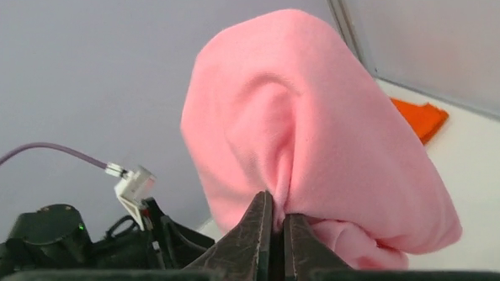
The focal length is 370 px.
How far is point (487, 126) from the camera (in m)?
0.693
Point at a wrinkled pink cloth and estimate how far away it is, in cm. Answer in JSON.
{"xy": [296, 131], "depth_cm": 13.5}
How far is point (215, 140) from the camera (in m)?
0.158
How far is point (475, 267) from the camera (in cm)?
53.9
